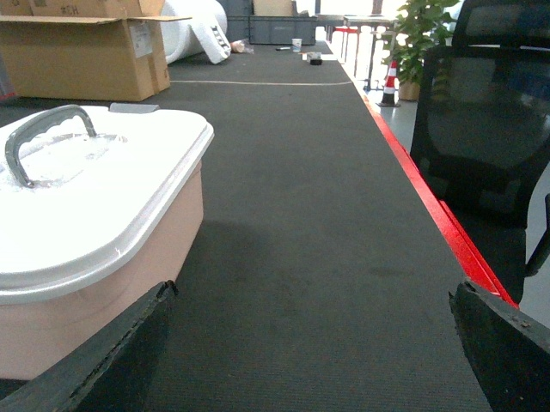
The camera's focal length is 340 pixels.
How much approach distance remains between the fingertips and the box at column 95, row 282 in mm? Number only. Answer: 87
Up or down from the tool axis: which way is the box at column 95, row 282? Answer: down
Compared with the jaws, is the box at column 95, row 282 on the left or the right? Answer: left
